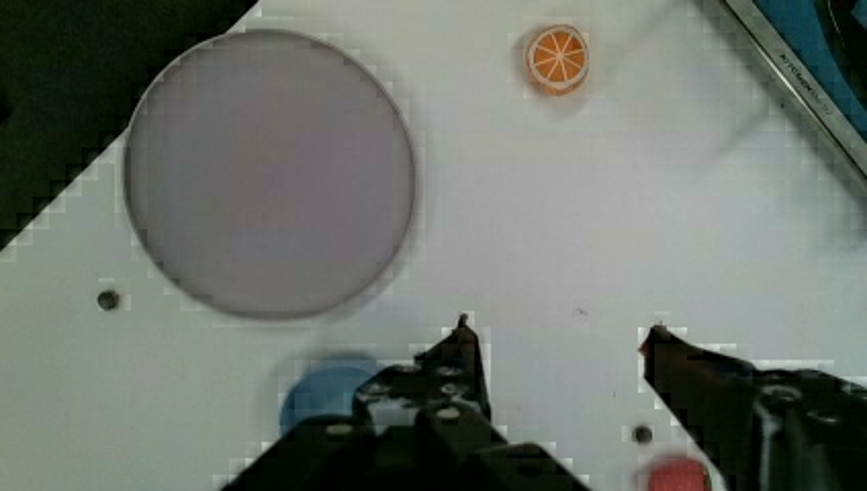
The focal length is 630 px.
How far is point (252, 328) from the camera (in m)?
0.532
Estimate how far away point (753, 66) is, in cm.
54.7
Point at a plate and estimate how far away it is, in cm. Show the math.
Location: (270, 172)
Edges: (125, 173), (414, 173)
Apparent size = 414 - 125 = 289 px
Real size ≈ 23.9 cm
Distance from the camera = focal length × real size / apparent size = 630 × 23.9 / 289 = 52.1 cm
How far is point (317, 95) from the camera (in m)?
0.527
